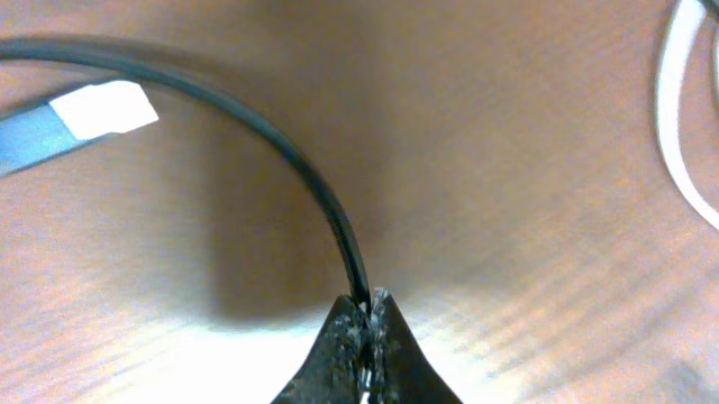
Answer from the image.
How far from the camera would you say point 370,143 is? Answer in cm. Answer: Roughly 11.7 centimetres
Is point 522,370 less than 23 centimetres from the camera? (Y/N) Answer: Y
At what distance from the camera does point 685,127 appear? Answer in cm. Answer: Roughly 13.0 centimetres
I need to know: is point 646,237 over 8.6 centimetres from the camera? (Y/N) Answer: Y
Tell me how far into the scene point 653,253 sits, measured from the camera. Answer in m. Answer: Roughly 0.131 metres
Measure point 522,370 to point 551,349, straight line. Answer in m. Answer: Roughly 0.013 metres
